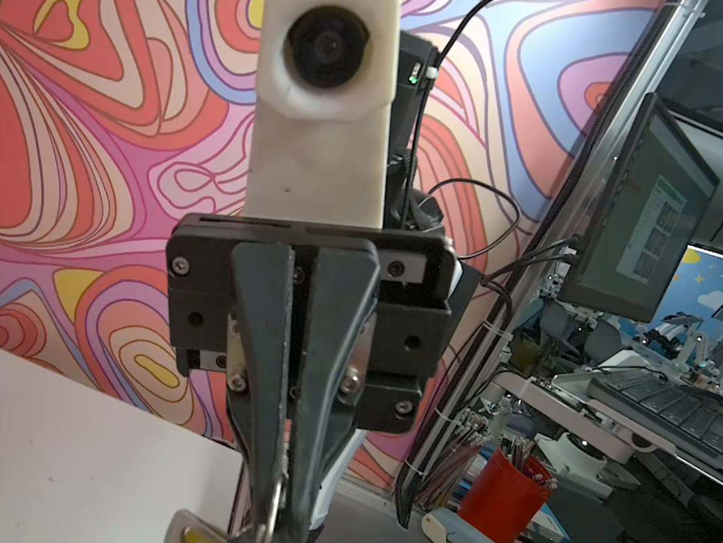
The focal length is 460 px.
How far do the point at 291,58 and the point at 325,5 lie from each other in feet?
0.049

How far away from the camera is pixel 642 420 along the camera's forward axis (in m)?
0.570

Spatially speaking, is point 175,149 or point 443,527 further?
point 443,527

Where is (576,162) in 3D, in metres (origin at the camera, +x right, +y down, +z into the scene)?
(0.295, -0.143, 0.774)

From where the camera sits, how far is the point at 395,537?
0.785m

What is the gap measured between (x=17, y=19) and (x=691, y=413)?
42.15 inches

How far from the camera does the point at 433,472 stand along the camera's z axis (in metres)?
0.869

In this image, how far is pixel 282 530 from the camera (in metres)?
0.091

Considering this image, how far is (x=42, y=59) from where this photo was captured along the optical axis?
0.651 metres

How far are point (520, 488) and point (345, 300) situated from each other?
0.861 metres

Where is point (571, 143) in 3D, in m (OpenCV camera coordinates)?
(0.287, -0.169, 0.772)

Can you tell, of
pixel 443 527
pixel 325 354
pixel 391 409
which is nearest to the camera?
pixel 325 354

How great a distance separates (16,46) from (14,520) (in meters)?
0.657

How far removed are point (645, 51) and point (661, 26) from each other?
0.096 feet

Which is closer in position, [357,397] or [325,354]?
[325,354]

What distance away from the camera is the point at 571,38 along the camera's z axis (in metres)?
0.736

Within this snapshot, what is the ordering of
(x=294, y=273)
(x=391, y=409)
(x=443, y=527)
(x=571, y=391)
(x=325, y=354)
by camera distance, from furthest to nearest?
(x=443, y=527) → (x=571, y=391) → (x=391, y=409) → (x=294, y=273) → (x=325, y=354)

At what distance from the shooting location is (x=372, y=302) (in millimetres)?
147

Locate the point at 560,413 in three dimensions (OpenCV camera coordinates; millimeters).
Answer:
(288, 205, 780)

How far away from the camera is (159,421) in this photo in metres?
0.738

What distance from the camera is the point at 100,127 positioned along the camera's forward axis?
0.681 meters

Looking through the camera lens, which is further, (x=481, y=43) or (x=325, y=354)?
(x=481, y=43)

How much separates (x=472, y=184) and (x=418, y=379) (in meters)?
0.618
